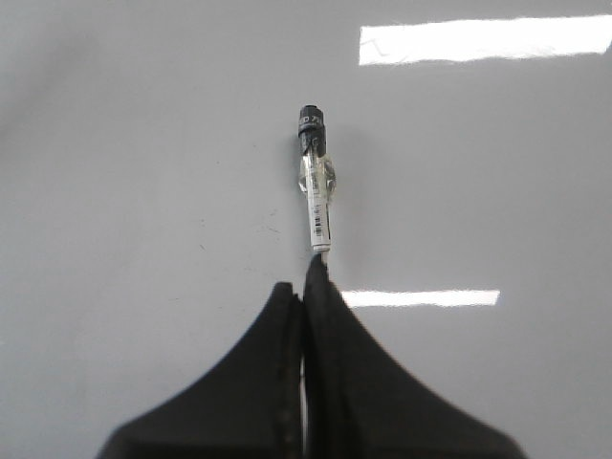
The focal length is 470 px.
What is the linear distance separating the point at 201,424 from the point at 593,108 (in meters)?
0.440

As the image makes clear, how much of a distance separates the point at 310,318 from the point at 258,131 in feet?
1.003

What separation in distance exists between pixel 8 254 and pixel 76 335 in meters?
0.086

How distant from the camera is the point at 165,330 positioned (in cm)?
35.6

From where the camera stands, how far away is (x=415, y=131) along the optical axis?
1.295 feet

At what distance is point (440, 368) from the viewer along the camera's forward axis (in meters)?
0.347

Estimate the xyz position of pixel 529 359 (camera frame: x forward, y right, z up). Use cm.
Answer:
(34.8, 16.4, -11.1)

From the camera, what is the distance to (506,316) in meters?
0.356

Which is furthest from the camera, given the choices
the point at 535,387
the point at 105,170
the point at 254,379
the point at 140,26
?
the point at 140,26

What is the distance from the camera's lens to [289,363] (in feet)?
0.268

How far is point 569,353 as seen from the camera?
1.146 feet

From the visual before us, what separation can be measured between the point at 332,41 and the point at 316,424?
1.248 feet

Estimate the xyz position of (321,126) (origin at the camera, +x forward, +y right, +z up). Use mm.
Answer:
(342, 11, 60)

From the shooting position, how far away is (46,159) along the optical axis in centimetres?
39.0

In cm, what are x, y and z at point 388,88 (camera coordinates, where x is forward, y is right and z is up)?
(40.5, 7.1, 10.3)

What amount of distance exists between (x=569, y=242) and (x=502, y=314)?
8.0 centimetres

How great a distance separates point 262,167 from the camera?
388 mm

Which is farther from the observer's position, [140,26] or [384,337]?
[140,26]

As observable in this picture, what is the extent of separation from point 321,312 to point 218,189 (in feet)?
0.965

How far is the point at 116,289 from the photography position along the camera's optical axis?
0.364 meters

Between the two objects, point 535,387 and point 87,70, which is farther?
point 87,70

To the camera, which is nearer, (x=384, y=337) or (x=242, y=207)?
(x=384, y=337)

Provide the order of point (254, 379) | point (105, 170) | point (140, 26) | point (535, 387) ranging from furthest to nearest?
point (140, 26) → point (105, 170) → point (535, 387) → point (254, 379)
